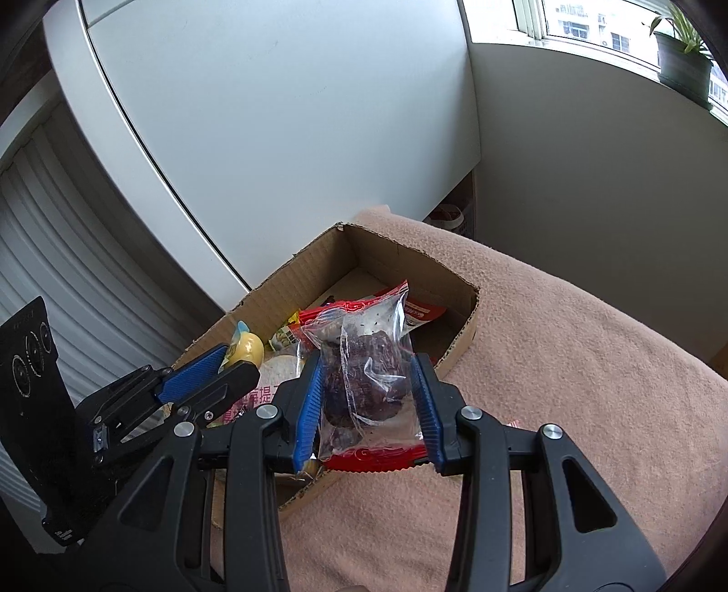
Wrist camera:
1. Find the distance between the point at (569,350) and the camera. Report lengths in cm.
15.4cm.
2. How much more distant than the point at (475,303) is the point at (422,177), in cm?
23.0cm.
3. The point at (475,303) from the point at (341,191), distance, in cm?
20.6cm.
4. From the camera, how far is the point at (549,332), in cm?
16.8cm.
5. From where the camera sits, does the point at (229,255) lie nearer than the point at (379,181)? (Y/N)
Y.
